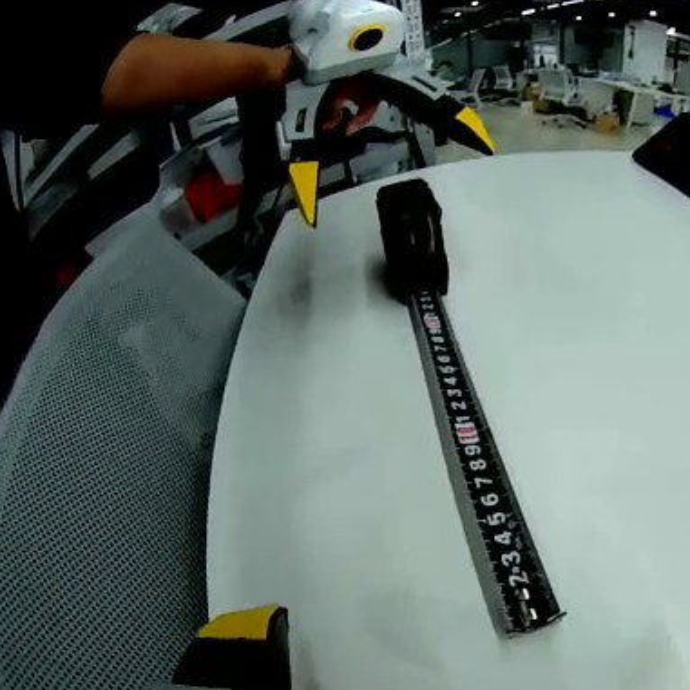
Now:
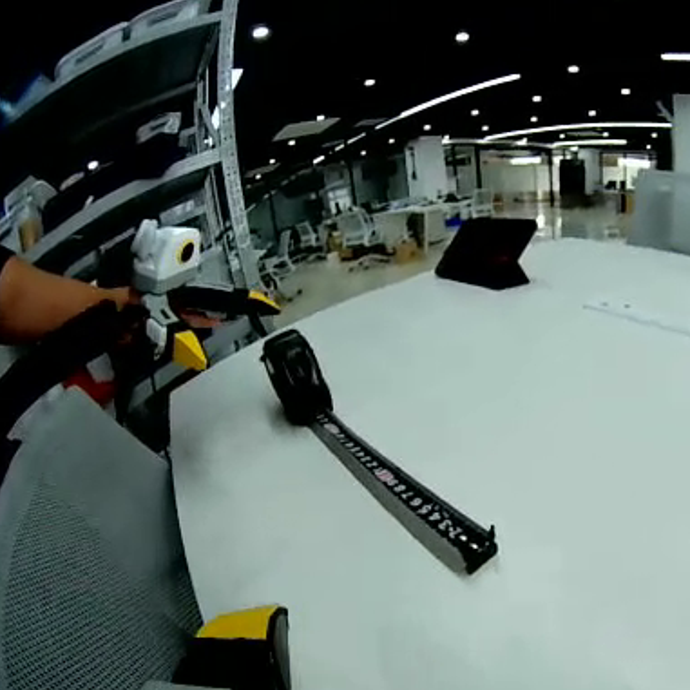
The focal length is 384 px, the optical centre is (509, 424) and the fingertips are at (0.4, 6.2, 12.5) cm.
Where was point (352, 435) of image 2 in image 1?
[451, 342]
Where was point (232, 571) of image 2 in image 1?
[280, 477]
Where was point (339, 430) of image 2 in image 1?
[440, 329]
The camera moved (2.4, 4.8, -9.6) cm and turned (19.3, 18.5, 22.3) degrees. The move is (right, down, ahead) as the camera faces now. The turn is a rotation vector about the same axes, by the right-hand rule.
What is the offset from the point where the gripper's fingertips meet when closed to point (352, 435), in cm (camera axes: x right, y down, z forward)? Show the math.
Match in image 1: (451, 342)
Lens distortion: small
Corrected for the turn = (451, 342) rotated by (-19.3, -18.5, -22.3) degrees = (311, 527)
Disparity in y = 527 - 435 = 92 px
Pixels from centre = 527 - 424 = 103 px
Depth = (focal length * move down - pixels from centre * move ahead) / disparity = (384 * 4.8 - 103 * (-9.6)) / 92 = (1843.2 - (-988.8)) / 92 = 2832 / 92 = 30.8 cm
Right of the camera ~ -13.4 cm
Down from the camera ~ 0.9 cm
Offset = (right, down, depth) - fingertips = (-13.4, 0.9, 30.8) - (0.4, 6.2, 12.5) = (-13.8, -5.3, 18.3) cm
Would the fingertips close on that exact spot? no
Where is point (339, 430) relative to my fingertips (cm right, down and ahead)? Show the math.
Match in image 1: (440, 329)
Lens distortion: small
Corrected for the turn = (440, 329) rotated by (-19.3, -18.5, -22.3) degrees = (293, 518)
Disparity in y = 518 - 430 = 88 px
Pixels from centre = 518 - 424 = 94 px
Depth = (focal length * move down - pixels from centre * move ahead) / disparity = (384 * 4.8 - 94 * (-9.6)) / 88 = (1843.2 - (-902.4)) / 88 = 2745.6 / 88 = 31.2 cm
Right of the camera ~ -14.8 cm
Down from the camera ~ 0.4 cm
Offset = (right, down, depth) - fingertips = (-14.8, 0.4, 31.2) - (0.4, 6.2, 12.5) = (-15.2, -5.8, 18.7) cm
Would the fingertips close on that exact spot? no
